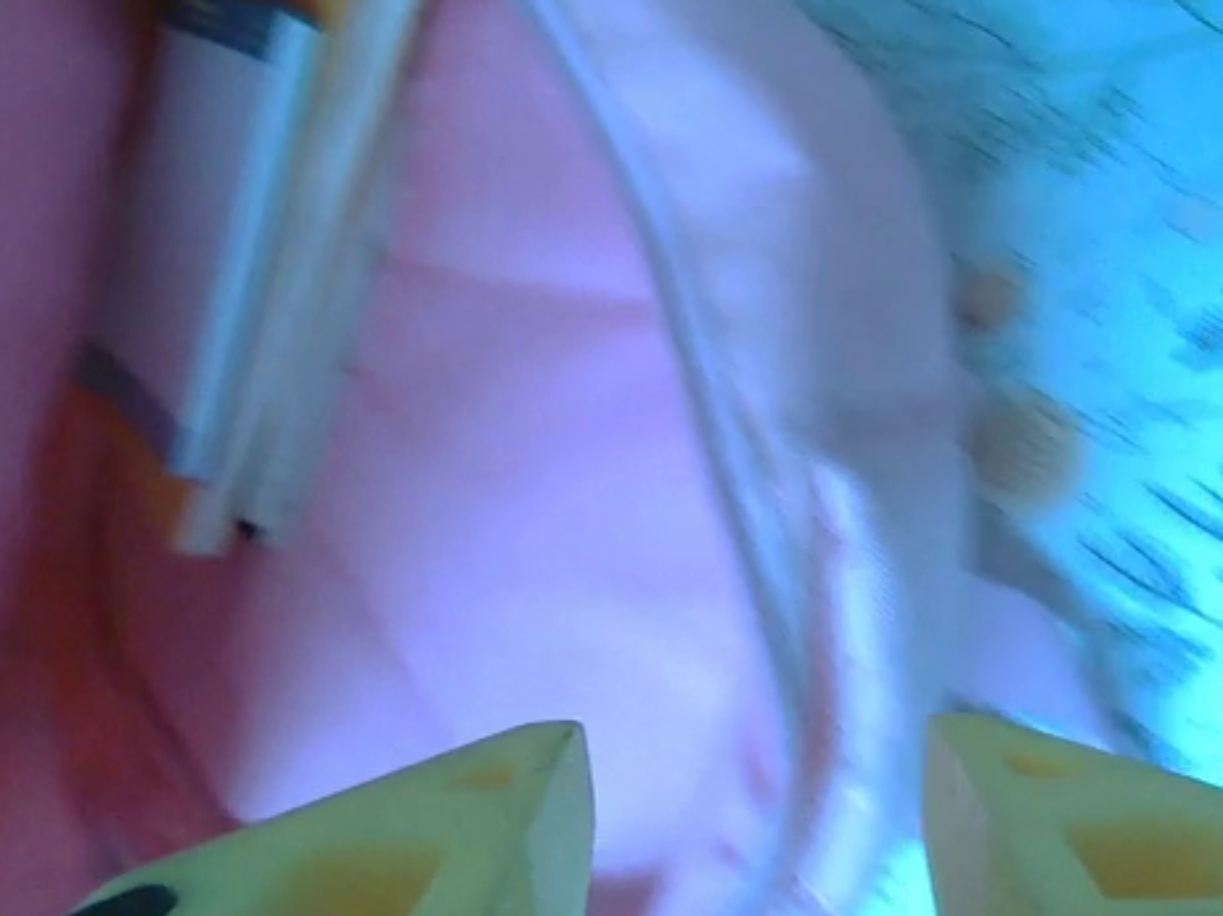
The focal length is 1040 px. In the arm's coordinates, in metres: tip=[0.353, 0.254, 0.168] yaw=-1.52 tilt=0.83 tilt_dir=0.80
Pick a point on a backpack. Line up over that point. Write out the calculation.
Backpack: pixel (551, 477)
Going straight down, the gripper lands at: (1191, 614)
Error right in the image ≈ -0.138 m
Error up in the image ≈ 0.033 m
Image right, in the arm's axes = (cos(yaw), sin(yaw)) = (cos(-1.52), sin(-1.52)) = (0.051, -0.999)
Image up, in the arm's axes = (-sin(yaw), cos(yaw)) = (0.999, 0.051)
Move = error right × image right + error up × image up = -0.138 × (0.051, -0.999) + 0.033 × (0.999, 0.051) = (0.026, 0.140) m
New position = tip + move = (0.353, 0.254) + (0.026, 0.140) = (0.379, 0.394) m
Length of the move = √(0.026² + 0.140²) = 0.142 m
Lined up already (within 0.02 m)? 0.142 ≥ 0.02, so no
